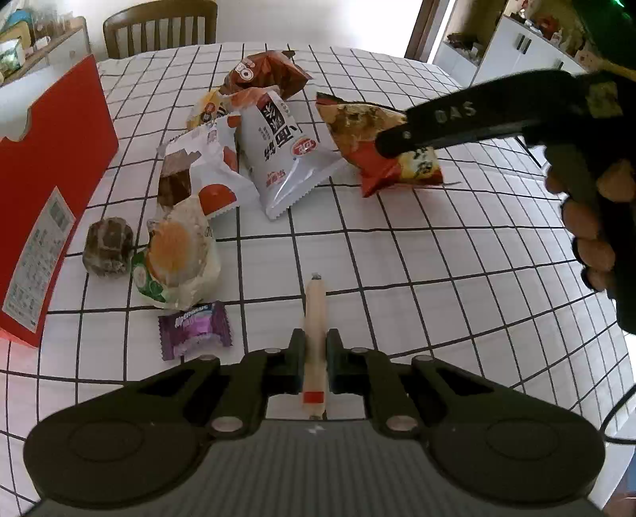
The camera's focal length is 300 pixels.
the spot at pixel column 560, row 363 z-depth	0.18 m
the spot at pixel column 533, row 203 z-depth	0.28 m
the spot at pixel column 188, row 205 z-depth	0.17 m
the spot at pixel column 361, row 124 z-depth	0.19 m
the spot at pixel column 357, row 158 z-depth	0.20 m
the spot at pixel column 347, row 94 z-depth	0.32 m
